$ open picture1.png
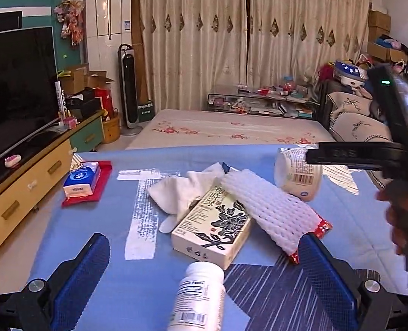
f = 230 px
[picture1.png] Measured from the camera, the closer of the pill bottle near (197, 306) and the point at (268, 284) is the pill bottle near (197, 306).
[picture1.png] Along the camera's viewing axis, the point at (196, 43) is 2502 mm out.
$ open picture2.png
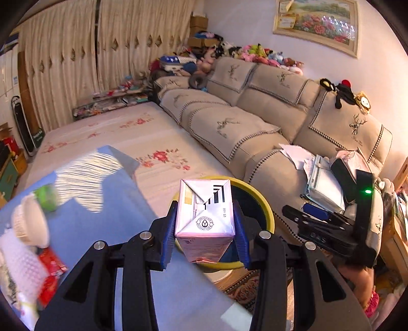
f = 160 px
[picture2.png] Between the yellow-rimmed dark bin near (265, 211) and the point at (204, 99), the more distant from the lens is the point at (204, 99).
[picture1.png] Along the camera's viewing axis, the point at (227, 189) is 326 mm out.
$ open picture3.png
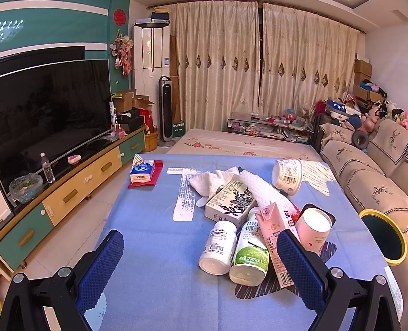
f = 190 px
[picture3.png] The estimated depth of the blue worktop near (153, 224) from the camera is 341 mm.
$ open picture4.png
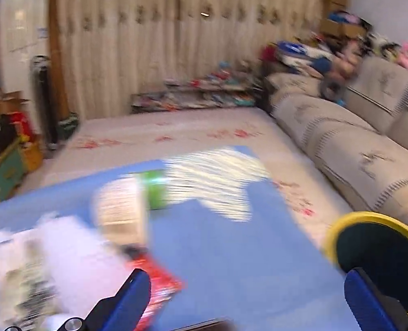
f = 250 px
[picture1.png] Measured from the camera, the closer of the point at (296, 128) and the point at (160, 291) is the point at (160, 291).
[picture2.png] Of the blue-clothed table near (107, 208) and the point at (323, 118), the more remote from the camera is the point at (323, 118).
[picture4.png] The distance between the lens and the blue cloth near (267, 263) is 273 mm.
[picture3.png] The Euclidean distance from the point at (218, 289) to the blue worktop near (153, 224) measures 177 mm.
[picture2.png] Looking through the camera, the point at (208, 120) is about 1202 mm away.
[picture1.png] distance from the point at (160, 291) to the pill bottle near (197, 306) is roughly 73 mm
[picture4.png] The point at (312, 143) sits 1471 mm from the camera.
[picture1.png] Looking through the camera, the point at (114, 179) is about 413 mm away.
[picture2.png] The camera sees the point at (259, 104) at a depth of 1335 mm.
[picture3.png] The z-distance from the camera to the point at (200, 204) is 398 mm.
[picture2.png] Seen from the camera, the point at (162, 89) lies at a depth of 1777 mm.
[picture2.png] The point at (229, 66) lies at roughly 1586 mm from the camera.
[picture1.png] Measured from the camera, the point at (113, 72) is 2247 mm away.
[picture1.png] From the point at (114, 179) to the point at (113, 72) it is 2258 mm.
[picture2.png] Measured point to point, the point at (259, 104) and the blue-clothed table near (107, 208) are 1468 mm apart.
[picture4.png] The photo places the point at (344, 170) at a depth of 1134 mm.
